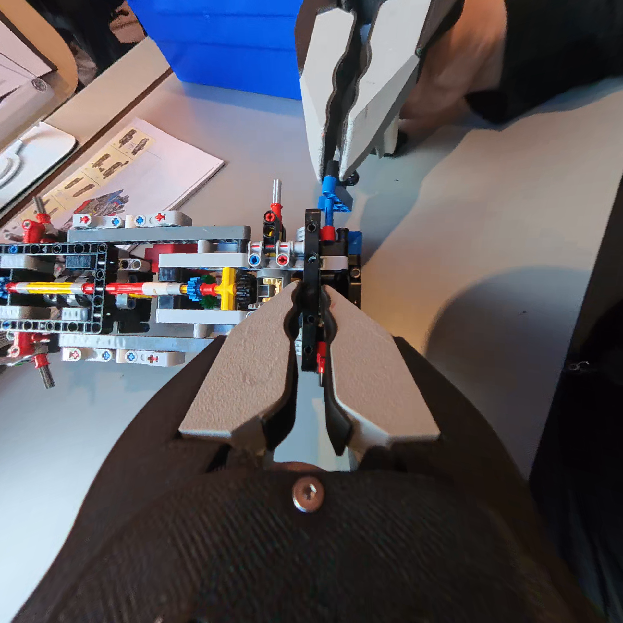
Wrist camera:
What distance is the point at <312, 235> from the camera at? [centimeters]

Approximately 13.9 cm.

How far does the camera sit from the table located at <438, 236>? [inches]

Approximately 8.0 in.

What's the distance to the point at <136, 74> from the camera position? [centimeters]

Approximately 44.7 cm.

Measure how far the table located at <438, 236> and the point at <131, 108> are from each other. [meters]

Approximately 0.489 m.

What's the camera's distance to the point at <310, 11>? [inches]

Approximately 6.0 in.

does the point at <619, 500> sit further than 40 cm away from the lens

No.

